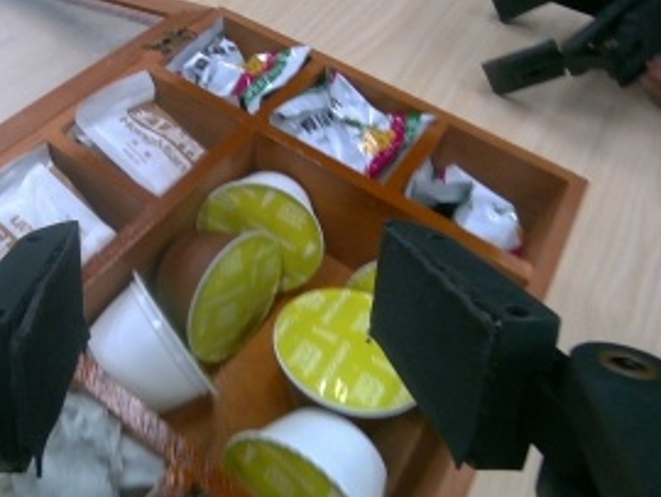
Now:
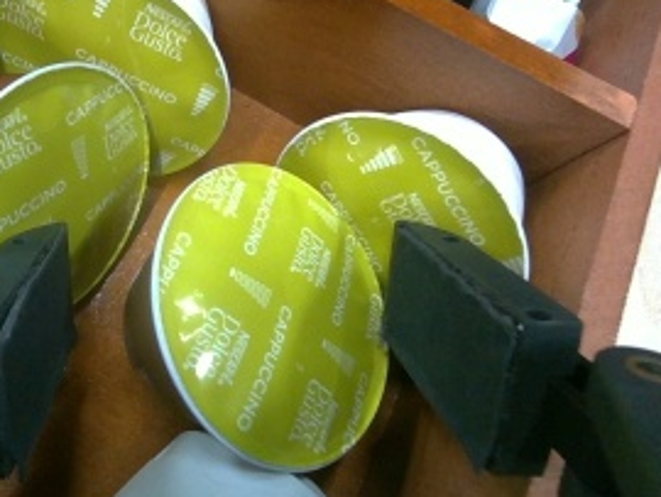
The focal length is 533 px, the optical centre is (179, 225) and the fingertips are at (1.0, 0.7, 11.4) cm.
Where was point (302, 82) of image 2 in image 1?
[358, 248]
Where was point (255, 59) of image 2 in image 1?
[334, 235]
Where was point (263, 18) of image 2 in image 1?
[339, 214]
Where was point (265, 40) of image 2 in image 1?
[340, 225]
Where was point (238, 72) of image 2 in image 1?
[326, 240]
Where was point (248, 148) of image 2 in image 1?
[327, 282]
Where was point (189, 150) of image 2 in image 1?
[298, 277]
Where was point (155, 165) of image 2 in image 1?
[280, 284]
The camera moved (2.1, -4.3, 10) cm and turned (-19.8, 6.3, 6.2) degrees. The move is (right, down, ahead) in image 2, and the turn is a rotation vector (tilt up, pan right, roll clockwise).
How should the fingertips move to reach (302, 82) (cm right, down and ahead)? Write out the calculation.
Same point in image 1: (358, 248)
Lens distortion: small
Without the rotation = (358, 248) rotated by (19.8, -6.3, -6.2) degrees = (293, 44)
Parallax in y = 44 - 82 = -38 px
Pixels from centre = 44 - 225 = -181 px
Depth = (focal length × move down - pixels from centre × move ahead) / parallax = (533 × (-4.3) - (-181) × 10) / (-38) = (-2291.9 - (-1810)) / (-38) = -481.9 / (-38) = 12.7 cm
Right of the camera = (x - centre x) × depth / focal length = (302 - 179) × 12.7 / 533 = 2.9 cm
Down from the camera = (y - centre y) × depth / focal length = (82 - 225) × 12.7 / 533 = -3.4 cm
From the fingertips = (right, down, depth) - fingertips = (2.9, -3.4, 12.7) - (1.0, 0.7, 11.4) = (1.9, -4.1, 1.3) cm
Between the fingers? no
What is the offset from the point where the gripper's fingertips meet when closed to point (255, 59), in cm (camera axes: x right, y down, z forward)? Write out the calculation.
Same point in image 1: (334, 235)
Lens distortion: small
Without the rotation = (334, 235) rotated by (19.8, -6.3, -6.2) degrees = (269, 32)
Parallax in y = 32 - 59 = -27 px
Pixels from centre = 32 - 225 = -193 px
Depth = (focal length × move down - pixels from centre × move ahead) / parallax = (533 × (-4.3) - (-193) × 10) / (-27) = (-2291.9 - (-1930)) / (-27) = -361.9 / (-27) = 13.4 cm
Right of the camera = (x - centre x) × depth / focal length = (255 - 179) × 13.4 / 533 = 1.9 cm
Down from the camera = (y - centre y) × depth / focal length = (59 - 225) × 13.4 / 533 = -4.2 cm
From the fingertips = (right, down, depth) - fingertips = (1.9, -4.2, 13.4) - (1.0, 0.7, 11.4) = (0.9, -4.9, 2.0) cm
Between the fingers? no
